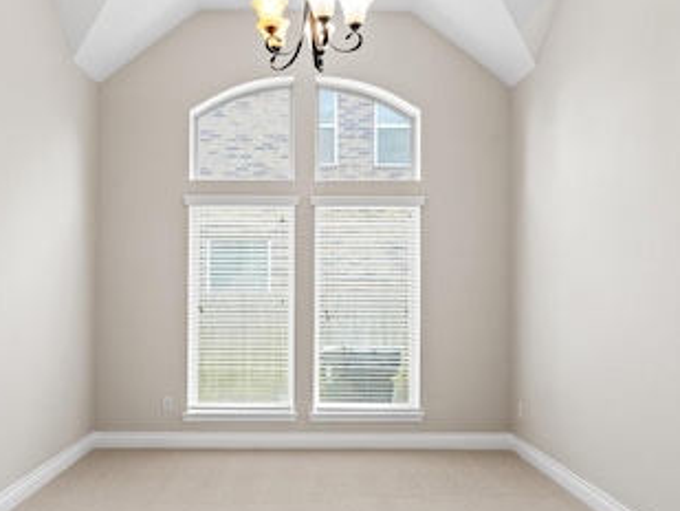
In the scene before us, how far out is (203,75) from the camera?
17.9ft

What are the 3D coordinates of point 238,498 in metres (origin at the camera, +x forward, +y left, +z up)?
(3.96, 0.59, -1.41)

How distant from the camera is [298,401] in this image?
5.36 m

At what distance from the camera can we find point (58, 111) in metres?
4.48

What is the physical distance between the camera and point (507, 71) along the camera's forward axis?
531 centimetres

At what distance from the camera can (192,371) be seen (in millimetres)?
5343

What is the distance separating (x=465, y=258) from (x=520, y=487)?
1.82 meters

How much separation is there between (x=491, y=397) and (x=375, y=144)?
217 cm

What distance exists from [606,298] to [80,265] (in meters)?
3.45

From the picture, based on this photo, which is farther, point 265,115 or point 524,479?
point 265,115

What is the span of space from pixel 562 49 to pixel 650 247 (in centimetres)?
166

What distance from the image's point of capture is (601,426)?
3.82 m

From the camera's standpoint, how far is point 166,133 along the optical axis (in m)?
5.38

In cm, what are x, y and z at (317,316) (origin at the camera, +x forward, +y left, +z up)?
(545, 18, -48)

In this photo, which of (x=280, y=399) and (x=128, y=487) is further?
(x=280, y=399)

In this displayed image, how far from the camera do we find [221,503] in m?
3.87

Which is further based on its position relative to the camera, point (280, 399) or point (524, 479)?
point (280, 399)

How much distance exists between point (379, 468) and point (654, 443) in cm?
199

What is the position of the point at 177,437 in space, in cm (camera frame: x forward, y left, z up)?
(524, 125, -140)

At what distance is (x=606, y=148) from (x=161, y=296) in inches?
129

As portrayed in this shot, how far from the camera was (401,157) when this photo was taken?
559 centimetres
